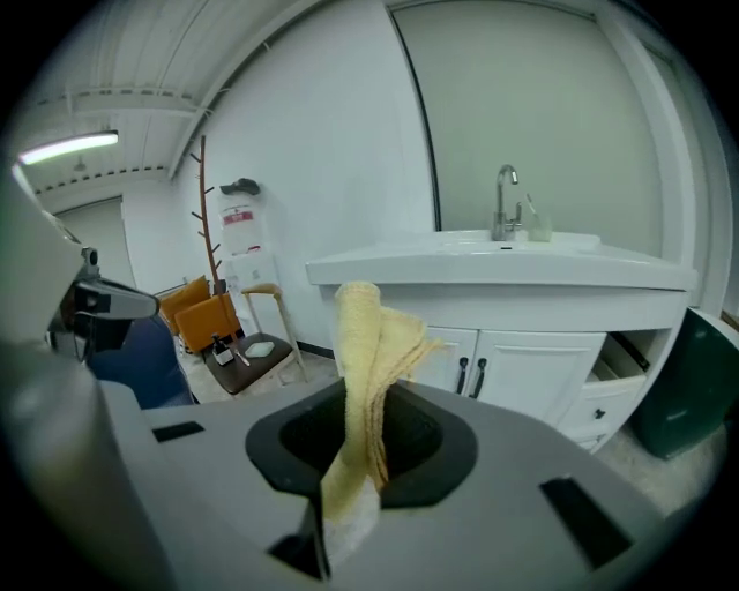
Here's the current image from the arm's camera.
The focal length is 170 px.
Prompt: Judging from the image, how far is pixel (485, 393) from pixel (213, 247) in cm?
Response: 247.2

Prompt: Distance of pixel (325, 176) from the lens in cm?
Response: 81.1

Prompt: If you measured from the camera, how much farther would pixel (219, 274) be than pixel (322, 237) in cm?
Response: 70.8

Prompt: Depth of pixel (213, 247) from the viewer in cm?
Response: 152.6

